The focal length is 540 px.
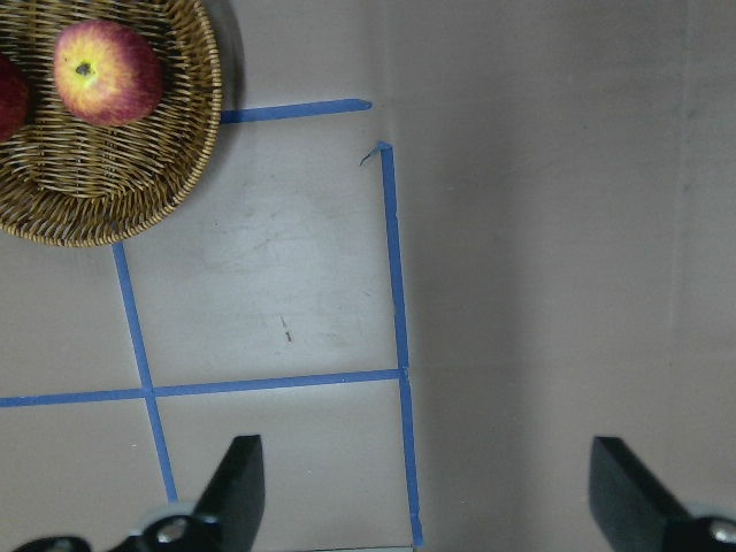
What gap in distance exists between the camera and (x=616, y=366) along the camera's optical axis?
48.8 centimetres

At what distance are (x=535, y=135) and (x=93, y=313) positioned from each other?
0.411 m

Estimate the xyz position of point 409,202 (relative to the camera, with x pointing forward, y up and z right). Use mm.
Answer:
(448, 60, 26)

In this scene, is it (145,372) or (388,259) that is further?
(145,372)

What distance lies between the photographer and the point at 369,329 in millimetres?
480

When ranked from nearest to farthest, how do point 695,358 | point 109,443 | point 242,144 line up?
1. point 242,144
2. point 695,358
3. point 109,443

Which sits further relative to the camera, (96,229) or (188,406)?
(188,406)

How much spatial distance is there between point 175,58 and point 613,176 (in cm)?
36.1

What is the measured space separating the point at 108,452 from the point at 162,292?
0.179 m

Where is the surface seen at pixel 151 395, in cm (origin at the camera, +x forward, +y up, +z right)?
(50.3, -11.3, -21.3)

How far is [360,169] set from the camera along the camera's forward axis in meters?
0.441

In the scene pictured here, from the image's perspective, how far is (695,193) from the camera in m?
0.443

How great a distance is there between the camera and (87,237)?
1.389 feet

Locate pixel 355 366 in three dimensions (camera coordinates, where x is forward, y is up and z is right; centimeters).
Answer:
(49.1, -8.3, -2.0)

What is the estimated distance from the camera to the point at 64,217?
43.4cm

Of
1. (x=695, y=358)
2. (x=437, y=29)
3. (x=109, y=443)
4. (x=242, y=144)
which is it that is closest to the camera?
(x=437, y=29)

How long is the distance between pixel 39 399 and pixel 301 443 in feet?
0.824

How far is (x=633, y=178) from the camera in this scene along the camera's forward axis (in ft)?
1.441

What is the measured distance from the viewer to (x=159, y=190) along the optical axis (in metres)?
0.429

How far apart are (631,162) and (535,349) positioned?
0.177 meters

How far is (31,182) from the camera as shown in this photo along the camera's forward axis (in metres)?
0.441

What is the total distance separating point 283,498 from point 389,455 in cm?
11.6

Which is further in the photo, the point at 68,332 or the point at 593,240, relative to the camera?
the point at 68,332
